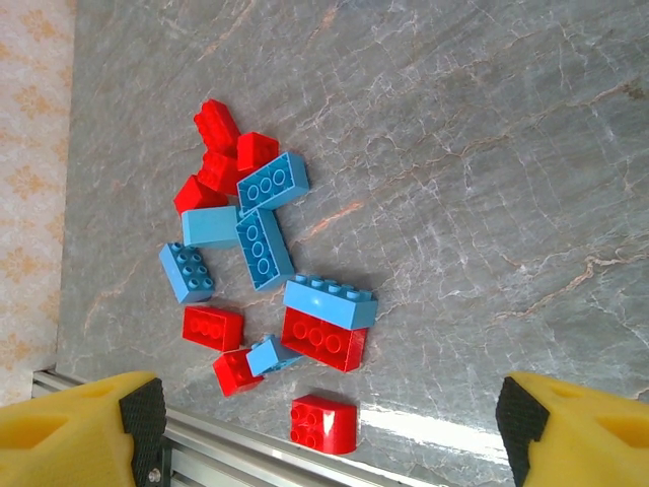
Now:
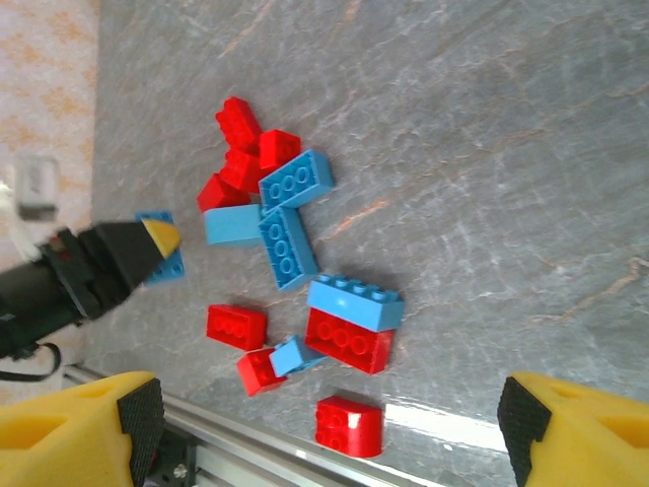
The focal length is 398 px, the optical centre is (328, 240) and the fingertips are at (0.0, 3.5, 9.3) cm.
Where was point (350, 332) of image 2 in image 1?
[325, 331]
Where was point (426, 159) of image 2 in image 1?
[399, 163]
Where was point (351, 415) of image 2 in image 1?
[326, 413]
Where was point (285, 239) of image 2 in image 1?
[262, 241]
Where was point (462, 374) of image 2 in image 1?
[433, 370]
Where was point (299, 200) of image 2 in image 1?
[276, 202]
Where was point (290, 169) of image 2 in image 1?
[267, 172]
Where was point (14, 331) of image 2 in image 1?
out of view
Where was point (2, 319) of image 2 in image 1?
out of view
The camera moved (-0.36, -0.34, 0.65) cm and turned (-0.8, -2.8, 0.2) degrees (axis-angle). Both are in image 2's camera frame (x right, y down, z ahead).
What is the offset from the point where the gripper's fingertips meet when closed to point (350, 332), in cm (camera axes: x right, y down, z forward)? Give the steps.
In image 1: (325, 331)
Lens distortion: small
Without the rotation = (325, 331) rotated by (0.8, 2.8, -0.2) degrees = (345, 325)
Disparity in y = 325 - 332 = -7 px, too small to triangulate
Estimated depth ≈ 28.4 cm
Right of the camera = (x - centre x) · depth / focal length = (350 - 328) · 28.4 / 398 = 1.6 cm
Down from the camera = (y - centre y) · depth / focal length = (332 - 240) · 28.4 / 398 = 6.6 cm
Offset = (right, down, depth) - fingertips = (1.6, 6.6, 28.4) - (0.0, 3.5, 9.3) = (1.6, 3.1, 19.1) cm
Between the fingers? no
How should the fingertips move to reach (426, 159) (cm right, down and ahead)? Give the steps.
In image 1: (399, 163)
Lens distortion: small
Without the rotation = (399, 163) rotated by (0.8, 2.8, -0.2) degrees = (419, 156)
Disparity in x = 419 - 426 = -7 px, too small to triangulate
Estimated depth ≈ 27.7 cm
Right of the camera = (x - centre x) · depth / focal length = (426 - 328) · 27.7 / 398 = 6.8 cm
Down from the camera = (y - centre y) · depth / focal length = (159 - 240) · 27.7 / 398 = -5.6 cm
Offset = (right, down, depth) - fingertips = (6.8, -5.6, 27.7) - (0.0, 3.5, 9.3) = (6.8, -9.1, 18.4) cm
Between the fingers? no
